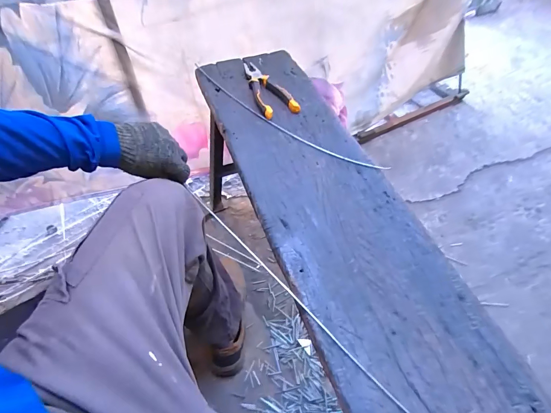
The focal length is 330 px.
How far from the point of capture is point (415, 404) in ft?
1.36

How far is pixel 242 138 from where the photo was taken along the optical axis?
0.66 metres

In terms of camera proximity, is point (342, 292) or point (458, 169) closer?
point (342, 292)

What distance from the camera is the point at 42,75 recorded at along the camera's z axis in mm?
742

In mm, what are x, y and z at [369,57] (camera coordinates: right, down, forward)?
(299, -477, 1070)

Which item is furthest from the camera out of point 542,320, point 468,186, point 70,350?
point 468,186

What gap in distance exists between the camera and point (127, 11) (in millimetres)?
723

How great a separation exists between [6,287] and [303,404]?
2.681ft

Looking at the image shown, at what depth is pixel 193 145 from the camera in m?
1.05

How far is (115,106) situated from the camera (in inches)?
35.16

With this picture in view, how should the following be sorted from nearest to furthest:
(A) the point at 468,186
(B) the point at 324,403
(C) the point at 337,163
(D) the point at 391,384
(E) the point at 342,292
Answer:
(D) the point at 391,384
(E) the point at 342,292
(C) the point at 337,163
(B) the point at 324,403
(A) the point at 468,186

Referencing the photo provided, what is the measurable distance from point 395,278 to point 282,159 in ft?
0.95

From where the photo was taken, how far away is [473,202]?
3.661ft

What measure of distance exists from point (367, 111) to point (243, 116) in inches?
25.38

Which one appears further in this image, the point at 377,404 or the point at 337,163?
the point at 337,163

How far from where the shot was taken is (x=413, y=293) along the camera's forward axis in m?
0.50

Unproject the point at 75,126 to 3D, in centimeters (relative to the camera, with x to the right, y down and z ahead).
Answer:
(-27.2, -10.9, 42.5)

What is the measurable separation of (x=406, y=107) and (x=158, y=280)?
4.334 ft

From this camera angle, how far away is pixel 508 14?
1845 millimetres

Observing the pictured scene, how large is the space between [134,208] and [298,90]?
1.638 feet

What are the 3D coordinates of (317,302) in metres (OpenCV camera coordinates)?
(0.059, 0.139, 0.478)

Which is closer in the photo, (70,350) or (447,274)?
(70,350)

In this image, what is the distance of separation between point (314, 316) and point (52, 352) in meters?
0.33
